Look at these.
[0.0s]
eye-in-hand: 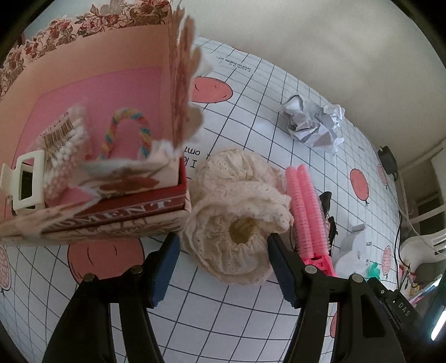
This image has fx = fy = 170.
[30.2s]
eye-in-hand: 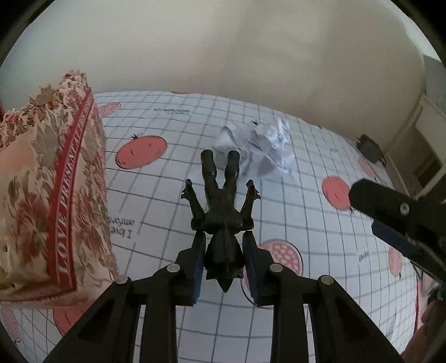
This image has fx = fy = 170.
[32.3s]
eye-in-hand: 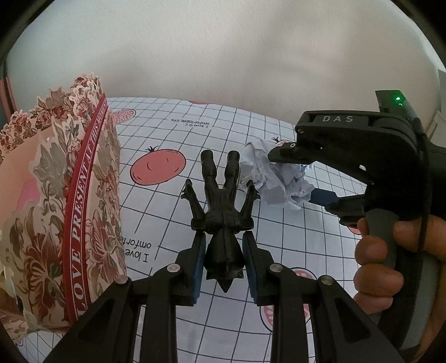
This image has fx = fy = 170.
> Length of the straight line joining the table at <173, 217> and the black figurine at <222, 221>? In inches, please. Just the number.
3.0
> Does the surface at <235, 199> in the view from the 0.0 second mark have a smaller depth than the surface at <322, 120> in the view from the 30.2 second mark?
Yep.
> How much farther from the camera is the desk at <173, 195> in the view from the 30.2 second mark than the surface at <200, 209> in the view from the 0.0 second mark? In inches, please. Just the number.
3.0
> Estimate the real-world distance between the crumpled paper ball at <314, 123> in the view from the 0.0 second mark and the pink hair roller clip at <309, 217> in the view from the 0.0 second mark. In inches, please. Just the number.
4.3
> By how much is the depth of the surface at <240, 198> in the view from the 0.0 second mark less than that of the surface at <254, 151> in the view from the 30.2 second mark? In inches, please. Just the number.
2.3
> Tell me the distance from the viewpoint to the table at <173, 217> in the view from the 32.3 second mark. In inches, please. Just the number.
6.6
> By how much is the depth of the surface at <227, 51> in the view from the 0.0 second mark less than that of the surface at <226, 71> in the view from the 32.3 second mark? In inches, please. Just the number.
2.1
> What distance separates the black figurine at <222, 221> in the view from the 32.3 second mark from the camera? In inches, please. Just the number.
4.4
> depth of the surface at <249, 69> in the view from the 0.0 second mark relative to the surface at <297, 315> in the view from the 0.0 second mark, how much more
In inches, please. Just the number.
4.3
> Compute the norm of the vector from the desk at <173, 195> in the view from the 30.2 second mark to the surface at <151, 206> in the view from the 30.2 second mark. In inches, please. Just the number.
1.0
